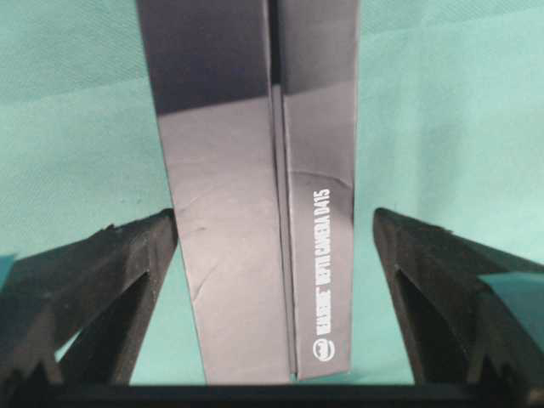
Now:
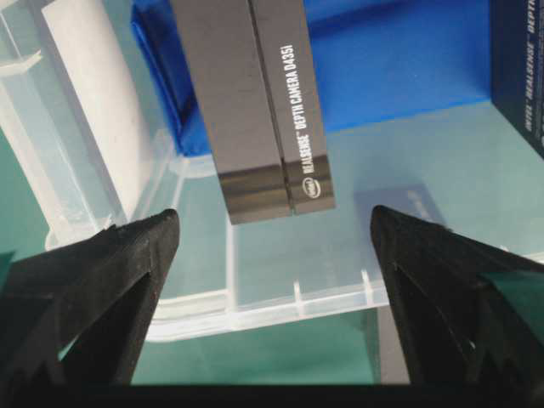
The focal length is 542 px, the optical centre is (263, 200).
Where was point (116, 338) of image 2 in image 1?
on the gripper
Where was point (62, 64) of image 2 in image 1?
out of view
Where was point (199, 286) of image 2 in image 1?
out of view
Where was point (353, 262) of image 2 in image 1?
out of view
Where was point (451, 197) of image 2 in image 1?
out of view
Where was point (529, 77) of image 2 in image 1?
out of view
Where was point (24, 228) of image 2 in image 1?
out of view
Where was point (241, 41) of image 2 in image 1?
out of view
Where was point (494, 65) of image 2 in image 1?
out of view
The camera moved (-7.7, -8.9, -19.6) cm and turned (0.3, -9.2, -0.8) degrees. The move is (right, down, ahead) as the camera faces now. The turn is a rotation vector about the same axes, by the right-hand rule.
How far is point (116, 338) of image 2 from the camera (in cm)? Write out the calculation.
Match in image 1: it moves with the camera, so can't triangulate
Depth by eye ≈ 13.1 cm
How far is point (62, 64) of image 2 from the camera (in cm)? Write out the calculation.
Match in image 1: out of view, so can't triangulate
Depth by eye ≈ 20.4 cm
